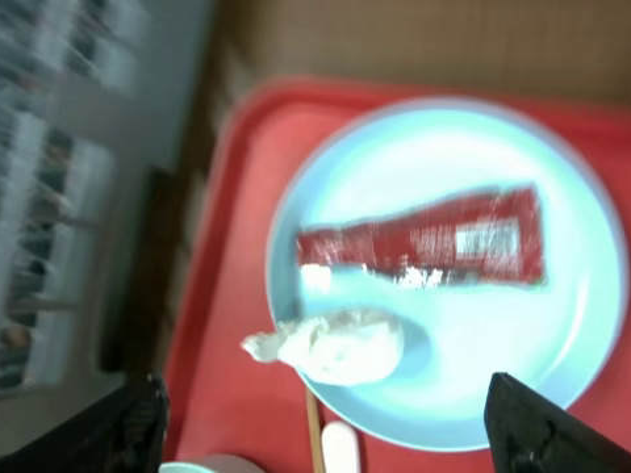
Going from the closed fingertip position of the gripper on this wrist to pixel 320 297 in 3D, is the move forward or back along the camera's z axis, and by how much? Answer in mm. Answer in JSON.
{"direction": "forward", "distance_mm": 166}

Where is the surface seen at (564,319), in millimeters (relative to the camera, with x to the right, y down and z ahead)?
(128, 43, 215)

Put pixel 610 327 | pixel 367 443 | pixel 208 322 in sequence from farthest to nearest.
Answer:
1. pixel 208 322
2. pixel 367 443
3. pixel 610 327

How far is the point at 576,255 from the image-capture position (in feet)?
0.699

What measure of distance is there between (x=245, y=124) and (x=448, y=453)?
0.771 feet

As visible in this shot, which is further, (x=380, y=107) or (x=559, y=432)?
(x=380, y=107)

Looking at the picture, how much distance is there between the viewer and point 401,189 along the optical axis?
24.8 centimetres

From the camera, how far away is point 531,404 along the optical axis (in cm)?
7.5

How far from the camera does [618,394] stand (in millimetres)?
209

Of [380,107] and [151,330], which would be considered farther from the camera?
[151,330]

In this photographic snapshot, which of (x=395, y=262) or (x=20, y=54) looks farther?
(x=20, y=54)

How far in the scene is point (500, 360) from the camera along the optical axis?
0.225 meters

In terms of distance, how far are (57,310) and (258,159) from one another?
15.6 cm

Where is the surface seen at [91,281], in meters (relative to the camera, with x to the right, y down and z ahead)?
(-0.144, 0.029, 0.277)

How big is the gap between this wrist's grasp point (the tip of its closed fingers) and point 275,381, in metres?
0.188

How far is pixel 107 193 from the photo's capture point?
0.894 ft

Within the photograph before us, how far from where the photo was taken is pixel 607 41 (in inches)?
8.93

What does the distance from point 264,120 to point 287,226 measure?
7.9 cm

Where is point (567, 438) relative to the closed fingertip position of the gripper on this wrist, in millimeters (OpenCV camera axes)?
(36, -4, -31)

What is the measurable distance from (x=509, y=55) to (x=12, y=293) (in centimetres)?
31.1

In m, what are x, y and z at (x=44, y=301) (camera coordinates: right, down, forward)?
(-0.161, 0.039, 0.255)

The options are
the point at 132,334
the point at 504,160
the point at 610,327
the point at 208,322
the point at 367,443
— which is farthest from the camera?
the point at 132,334

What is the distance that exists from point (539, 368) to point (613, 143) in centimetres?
12.2

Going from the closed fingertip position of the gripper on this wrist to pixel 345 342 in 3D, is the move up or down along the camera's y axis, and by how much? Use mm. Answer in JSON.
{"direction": "down", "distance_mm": 22}

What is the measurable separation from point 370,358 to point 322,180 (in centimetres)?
10.6

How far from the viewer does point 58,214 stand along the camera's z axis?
0.829 feet

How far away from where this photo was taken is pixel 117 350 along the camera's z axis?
0.315m
